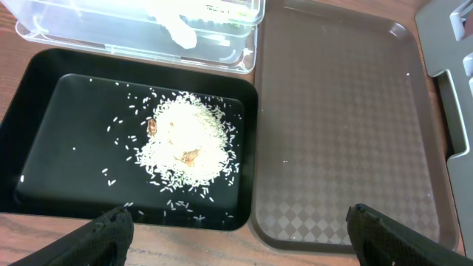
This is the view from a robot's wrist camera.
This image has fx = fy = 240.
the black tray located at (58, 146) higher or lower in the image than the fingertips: higher
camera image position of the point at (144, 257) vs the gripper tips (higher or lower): lower
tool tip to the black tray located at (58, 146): 28.6 cm
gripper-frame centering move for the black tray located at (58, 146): 21.5 cm to the left and 6.6 cm down
